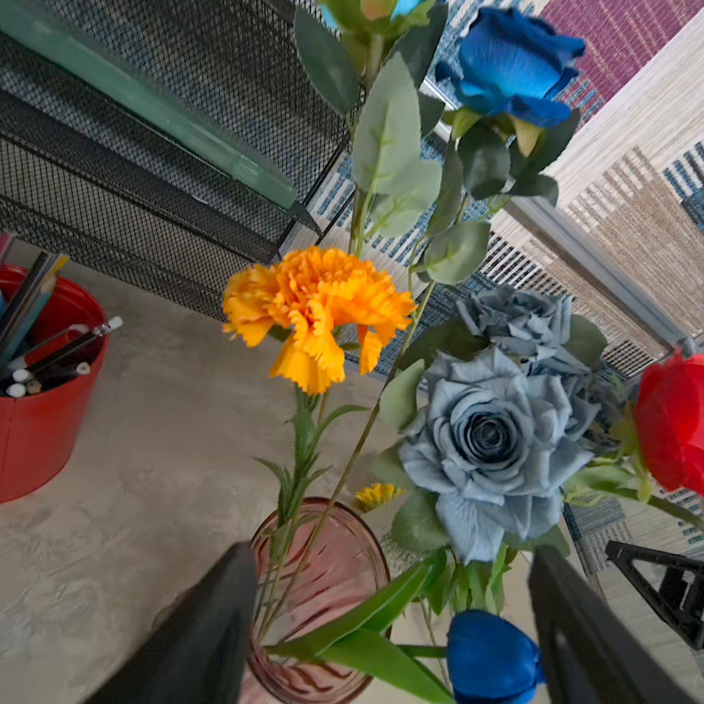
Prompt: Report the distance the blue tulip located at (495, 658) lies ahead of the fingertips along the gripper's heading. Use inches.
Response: The blue tulip located at (495, 658): 1.3 in.

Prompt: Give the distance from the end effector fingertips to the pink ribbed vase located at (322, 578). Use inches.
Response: That's about 7.9 in.

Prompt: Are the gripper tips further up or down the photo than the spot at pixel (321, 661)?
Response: The gripper tips are further up in the photo.

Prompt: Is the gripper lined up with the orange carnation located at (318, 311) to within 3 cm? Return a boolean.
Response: false

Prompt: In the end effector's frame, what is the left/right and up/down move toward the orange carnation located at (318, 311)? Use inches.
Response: It's 1.2 in to the left and 1.4 in up in the gripper's frame.

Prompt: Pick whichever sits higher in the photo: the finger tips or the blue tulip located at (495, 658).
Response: The finger tips are higher in the photo.

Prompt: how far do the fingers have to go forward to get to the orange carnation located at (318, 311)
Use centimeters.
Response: Close to 6.5 cm.

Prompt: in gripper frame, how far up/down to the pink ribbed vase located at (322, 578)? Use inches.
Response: The gripper's vertical error to the pink ribbed vase located at (322, 578), expressed in its own frame, is 6.3 in down.

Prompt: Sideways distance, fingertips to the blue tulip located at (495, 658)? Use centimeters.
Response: I'd say 3.9 cm to the right.

